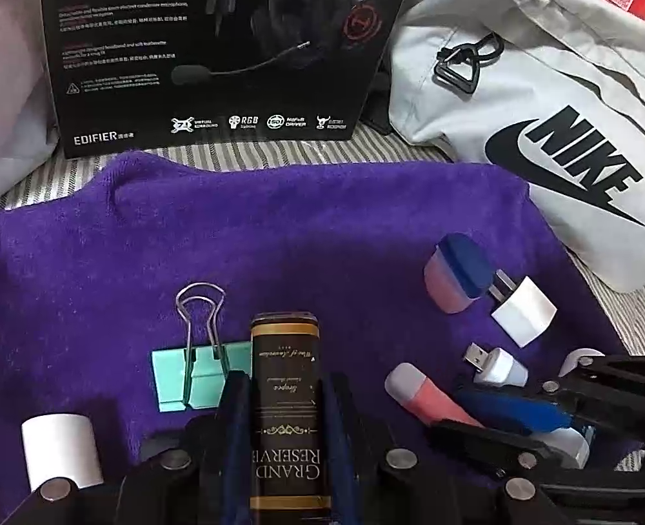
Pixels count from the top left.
<question>dist the spot @ (289, 436) to the spot at pixel (455, 454)? Round it. Write numbers in words.</question>
<answer>nine centimetres</answer>
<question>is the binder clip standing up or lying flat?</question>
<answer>standing up, handles on top</answer>
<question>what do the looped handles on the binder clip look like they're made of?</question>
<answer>they look like shiny metal wire.</answer>
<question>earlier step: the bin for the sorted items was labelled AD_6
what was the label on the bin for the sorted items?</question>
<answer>AD_6</answer>
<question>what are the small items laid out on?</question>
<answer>a purple cloth or towel</answer>
